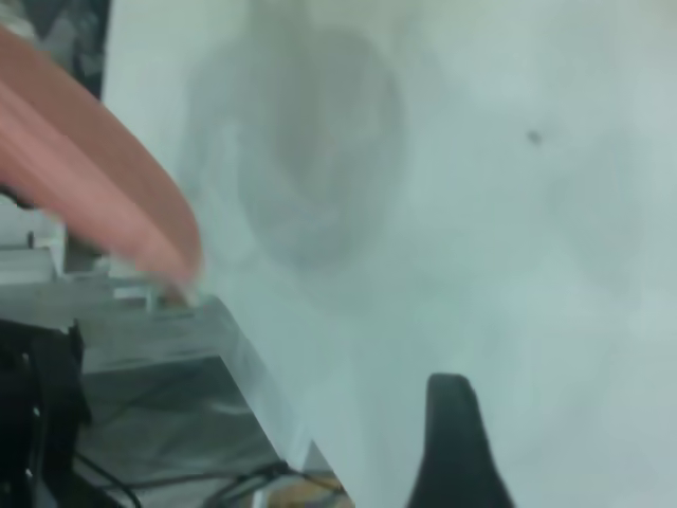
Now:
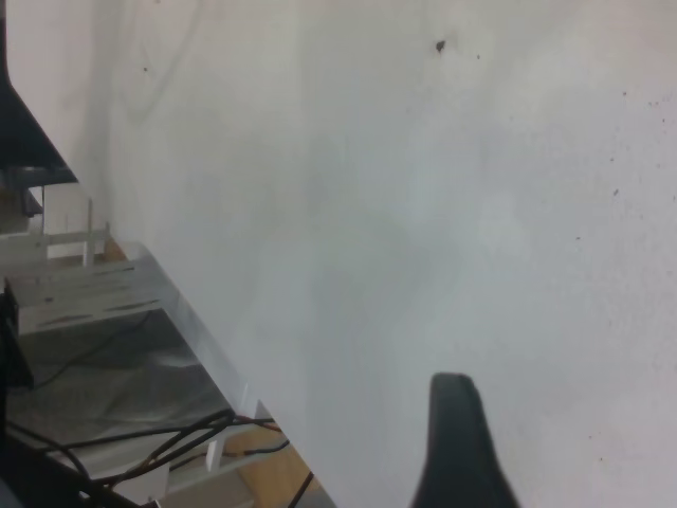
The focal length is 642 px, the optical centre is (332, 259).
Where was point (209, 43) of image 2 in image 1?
[301, 116]
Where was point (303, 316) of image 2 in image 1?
[377, 381]
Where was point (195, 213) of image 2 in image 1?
[274, 271]
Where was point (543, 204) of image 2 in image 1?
[635, 293]
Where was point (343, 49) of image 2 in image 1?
[434, 130]
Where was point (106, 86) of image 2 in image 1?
[196, 147]
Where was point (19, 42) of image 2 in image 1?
[114, 101]
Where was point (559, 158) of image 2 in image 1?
[652, 249]
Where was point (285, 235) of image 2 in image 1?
[364, 300]
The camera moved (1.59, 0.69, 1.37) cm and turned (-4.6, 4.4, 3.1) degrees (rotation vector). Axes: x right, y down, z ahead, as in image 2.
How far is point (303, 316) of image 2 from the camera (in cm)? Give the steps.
In image 1: (377, 381)
Lens distortion: small
With the camera's turn undone = (377, 381) rotated by (4.6, -4.4, -3.1) degrees = (332, 327)
Disparity in x = 332 - 303 = 29 px
Pixels from centre = 332 - 332 = 0 px
Depth = (focal length · move right - pixels from centre · move ahead) / disparity = (642 · 1.59 - 0 · 1.37) / 29 = (1020.78 - 0) / 29 = 1020.78 / 29 = 35.2 cm
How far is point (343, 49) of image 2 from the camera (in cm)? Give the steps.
In image 1: (434, 130)
Lens distortion: small
With the camera's turn undone = (434, 130) rotated by (4.6, -4.4, -3.1) degrees = (377, 73)
Disparity in x = 377 - 343 = 34 px
Pixels from centre = 377 - 332 = 45 px
Depth = (focal length · move right - pixels from centre · move ahead) / disparity = (642 · 1.59 - 45 · 1.37) / 34 = (1020.78 - 61.65) / 34 = 959.13 / 34 = 28.2 cm
